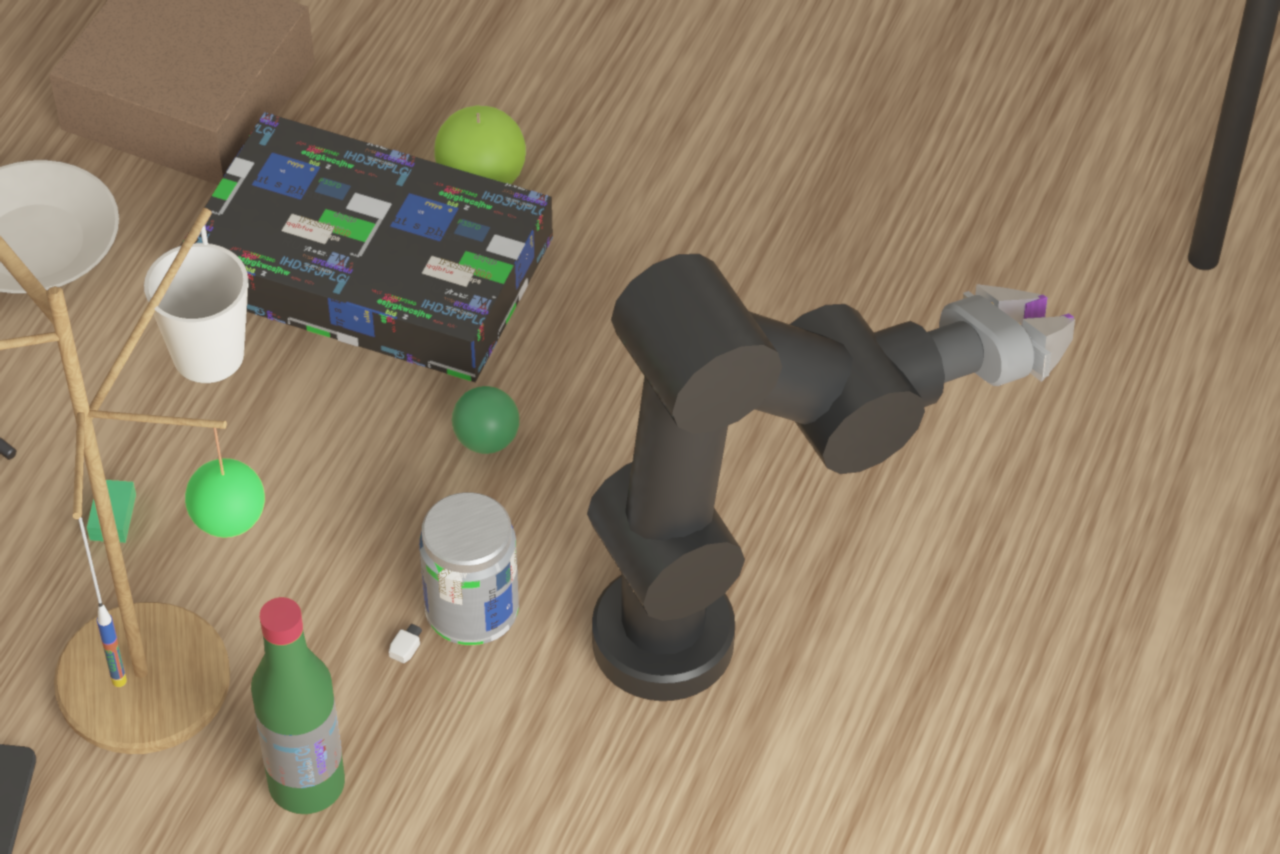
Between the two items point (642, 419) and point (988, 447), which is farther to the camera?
point (988, 447)

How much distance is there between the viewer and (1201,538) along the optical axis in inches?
98.38

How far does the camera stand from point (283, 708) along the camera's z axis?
2.221 metres

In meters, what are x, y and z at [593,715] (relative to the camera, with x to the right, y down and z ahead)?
(-0.037, 0.227, 2.391)

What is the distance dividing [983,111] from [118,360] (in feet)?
3.182

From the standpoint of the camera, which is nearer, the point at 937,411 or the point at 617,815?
the point at 617,815

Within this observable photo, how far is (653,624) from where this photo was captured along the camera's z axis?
2353 mm

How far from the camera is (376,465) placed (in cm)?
253.9

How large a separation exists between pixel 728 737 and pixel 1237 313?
0.626m

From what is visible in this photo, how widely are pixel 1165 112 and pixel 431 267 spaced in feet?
2.317

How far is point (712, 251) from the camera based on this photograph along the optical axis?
2685 millimetres

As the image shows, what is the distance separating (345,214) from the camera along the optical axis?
2634mm

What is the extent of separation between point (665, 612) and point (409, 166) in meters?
0.566

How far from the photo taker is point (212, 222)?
2628mm

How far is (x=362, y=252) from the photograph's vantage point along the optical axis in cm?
260.8

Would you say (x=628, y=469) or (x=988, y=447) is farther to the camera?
(x=988, y=447)

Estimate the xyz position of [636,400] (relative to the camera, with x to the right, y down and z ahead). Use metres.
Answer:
(-0.003, -0.023, 2.583)
